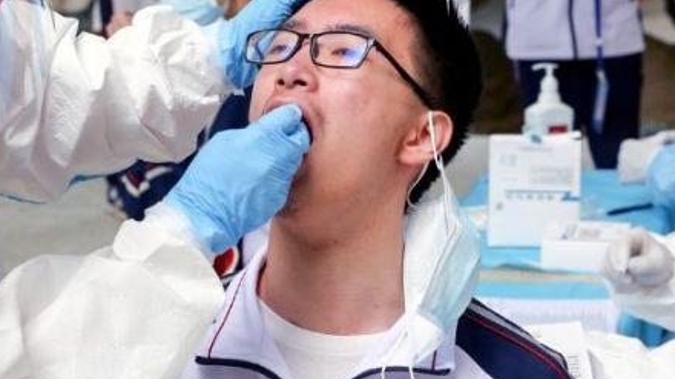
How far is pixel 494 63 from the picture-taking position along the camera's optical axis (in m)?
8.80

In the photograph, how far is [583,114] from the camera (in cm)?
534

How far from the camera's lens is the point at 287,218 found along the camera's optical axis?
1.84 meters

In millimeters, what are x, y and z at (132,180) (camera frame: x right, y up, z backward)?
(-475, 21, -3890)

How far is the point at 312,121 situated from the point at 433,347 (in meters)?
0.28

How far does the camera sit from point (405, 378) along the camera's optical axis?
1777 mm

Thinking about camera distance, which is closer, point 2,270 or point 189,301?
point 189,301

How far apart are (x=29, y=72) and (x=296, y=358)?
18.8 inches

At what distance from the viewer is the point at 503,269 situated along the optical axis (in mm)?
2998

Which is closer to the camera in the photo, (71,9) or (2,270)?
(2,270)

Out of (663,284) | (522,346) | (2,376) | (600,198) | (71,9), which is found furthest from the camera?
(71,9)

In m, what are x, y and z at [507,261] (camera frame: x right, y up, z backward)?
(0.30, -0.13, -3.03)

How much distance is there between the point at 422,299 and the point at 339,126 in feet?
0.69

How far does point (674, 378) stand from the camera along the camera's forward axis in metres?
2.26

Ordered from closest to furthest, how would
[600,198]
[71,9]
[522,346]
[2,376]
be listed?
[2,376] < [522,346] < [600,198] < [71,9]

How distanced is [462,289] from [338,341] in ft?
0.51

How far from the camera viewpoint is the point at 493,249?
10.2 ft

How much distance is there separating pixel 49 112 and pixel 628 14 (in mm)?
3400

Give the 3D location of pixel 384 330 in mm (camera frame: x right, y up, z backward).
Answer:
(51, -154, -1831)

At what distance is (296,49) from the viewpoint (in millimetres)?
1861

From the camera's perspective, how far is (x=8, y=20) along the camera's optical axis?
190 centimetres

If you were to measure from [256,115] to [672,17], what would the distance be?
767cm

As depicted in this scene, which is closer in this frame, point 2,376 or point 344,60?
point 2,376
